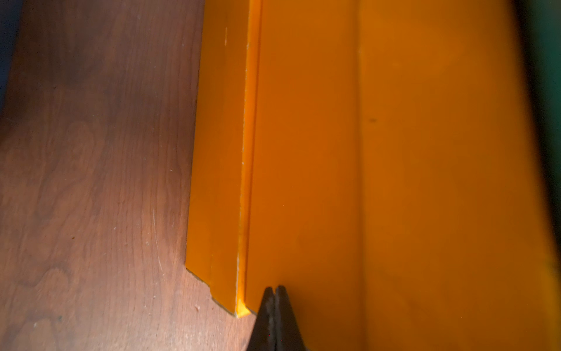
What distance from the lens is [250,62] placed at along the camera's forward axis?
13.2 centimetres

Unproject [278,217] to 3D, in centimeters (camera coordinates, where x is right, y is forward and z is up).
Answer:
(0.1, 10.4, -1.9)

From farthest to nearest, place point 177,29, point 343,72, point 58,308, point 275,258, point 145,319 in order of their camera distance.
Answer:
point 177,29, point 145,319, point 58,308, point 275,258, point 343,72

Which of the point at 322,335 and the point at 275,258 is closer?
the point at 322,335

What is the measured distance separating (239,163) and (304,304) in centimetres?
8.3

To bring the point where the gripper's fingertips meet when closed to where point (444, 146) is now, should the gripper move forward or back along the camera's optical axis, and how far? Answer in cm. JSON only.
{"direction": "back", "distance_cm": 4.1}

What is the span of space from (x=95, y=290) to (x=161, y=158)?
118mm

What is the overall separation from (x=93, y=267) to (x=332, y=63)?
0.225m

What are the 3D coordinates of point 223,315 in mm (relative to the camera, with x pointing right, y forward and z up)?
(-63, 229, -148)

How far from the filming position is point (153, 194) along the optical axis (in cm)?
19.5

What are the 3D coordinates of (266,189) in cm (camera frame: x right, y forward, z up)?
(-0.6, 11.2, -0.5)

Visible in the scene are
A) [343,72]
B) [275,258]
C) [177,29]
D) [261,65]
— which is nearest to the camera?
[343,72]

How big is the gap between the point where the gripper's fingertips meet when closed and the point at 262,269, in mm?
17

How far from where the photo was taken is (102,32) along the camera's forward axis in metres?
0.180

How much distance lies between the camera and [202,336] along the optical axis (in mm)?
214

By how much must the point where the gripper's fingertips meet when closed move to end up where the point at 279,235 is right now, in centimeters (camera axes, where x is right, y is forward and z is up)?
(0.1, 0.7, 2.3)

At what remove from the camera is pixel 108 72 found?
18.0cm

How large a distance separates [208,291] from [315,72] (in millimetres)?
230

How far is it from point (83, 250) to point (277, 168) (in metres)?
0.178

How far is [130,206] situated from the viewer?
182 millimetres

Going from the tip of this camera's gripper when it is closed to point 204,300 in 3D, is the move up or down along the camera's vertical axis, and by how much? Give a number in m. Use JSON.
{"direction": "down", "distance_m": 0.076}

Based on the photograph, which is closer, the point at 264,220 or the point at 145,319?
the point at 264,220

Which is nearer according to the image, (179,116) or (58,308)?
(58,308)

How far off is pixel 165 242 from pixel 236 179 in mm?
124

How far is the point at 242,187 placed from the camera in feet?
0.410

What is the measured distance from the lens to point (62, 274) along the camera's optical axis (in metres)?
0.153

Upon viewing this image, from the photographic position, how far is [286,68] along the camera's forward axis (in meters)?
0.108
